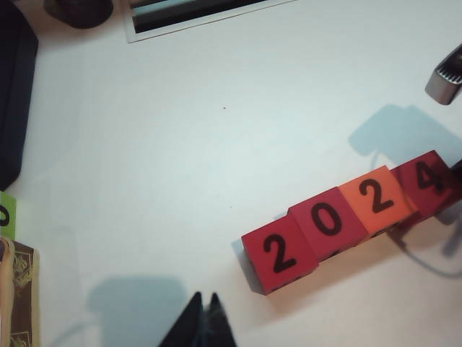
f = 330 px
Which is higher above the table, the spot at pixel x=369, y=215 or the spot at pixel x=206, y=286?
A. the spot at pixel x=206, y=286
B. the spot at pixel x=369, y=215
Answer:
B
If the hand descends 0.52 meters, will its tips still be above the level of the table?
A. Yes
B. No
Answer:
B
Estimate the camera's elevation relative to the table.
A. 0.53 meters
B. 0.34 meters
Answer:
B
